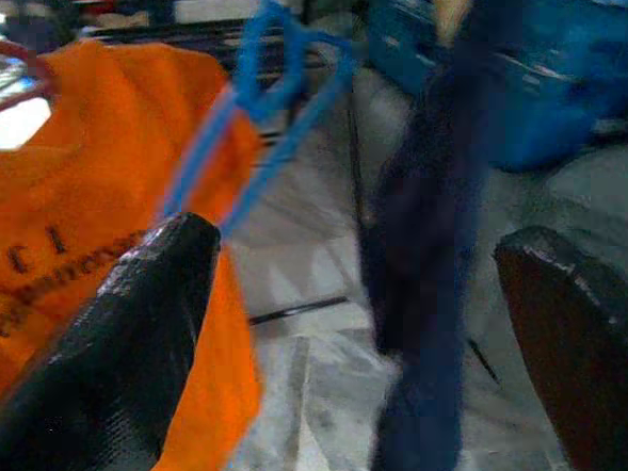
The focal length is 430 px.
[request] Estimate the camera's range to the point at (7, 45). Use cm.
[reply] I'd estimate 25.7 cm.
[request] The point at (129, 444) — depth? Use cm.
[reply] The camera is 6.5 cm from the point at (129, 444).
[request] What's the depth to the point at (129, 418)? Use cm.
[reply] Depth: 6.4 cm.
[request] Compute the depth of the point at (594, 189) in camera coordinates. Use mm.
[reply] Maybe 544 mm.
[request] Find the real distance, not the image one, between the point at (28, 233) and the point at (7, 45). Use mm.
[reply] roughly 119 mm
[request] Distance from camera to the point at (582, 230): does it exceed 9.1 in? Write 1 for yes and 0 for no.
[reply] 1
